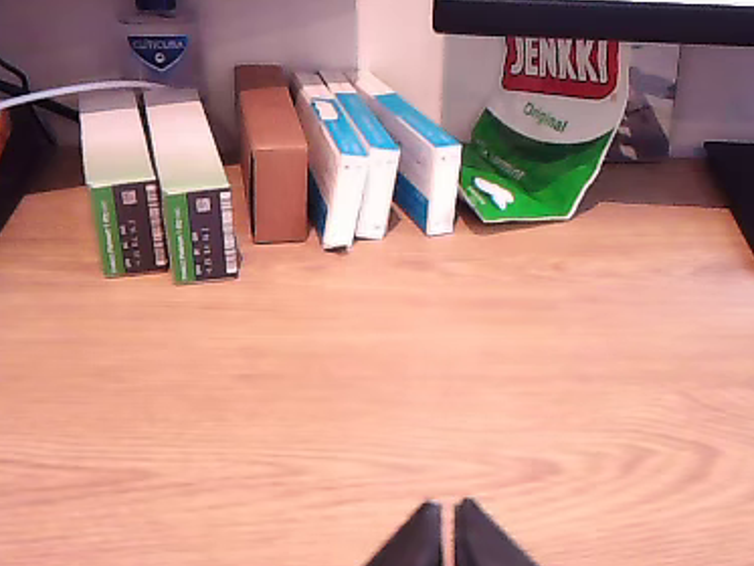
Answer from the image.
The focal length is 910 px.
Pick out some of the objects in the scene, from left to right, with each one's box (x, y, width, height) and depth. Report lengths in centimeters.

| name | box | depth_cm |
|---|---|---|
| green and white box | [81, 91, 89, 186] | 42.9 |
| green and white box | [146, 89, 93, 194] | 42.5 |
| brown box | [234, 65, 75, 178] | 47.3 |
| blue and white box | [293, 73, 77, 176] | 47.0 |
| blue and white box | [321, 71, 79, 168] | 47.9 |
| blue and white box | [354, 71, 107, 166] | 49.5 |
| green gum bag | [461, 38, 168, 184] | 55.6 |

